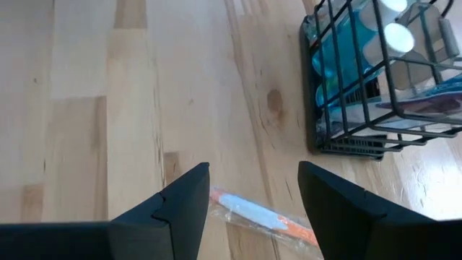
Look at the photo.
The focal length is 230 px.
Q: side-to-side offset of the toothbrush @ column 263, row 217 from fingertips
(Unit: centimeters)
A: Right by 1.3 centimeters.
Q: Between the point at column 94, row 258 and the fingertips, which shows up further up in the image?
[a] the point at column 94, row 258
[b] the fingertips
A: b
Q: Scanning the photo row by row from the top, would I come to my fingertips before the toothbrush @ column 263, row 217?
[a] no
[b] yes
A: b
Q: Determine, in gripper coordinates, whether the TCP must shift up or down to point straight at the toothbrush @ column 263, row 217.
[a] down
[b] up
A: a
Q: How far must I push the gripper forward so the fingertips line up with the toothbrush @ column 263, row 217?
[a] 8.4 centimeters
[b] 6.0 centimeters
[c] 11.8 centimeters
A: b
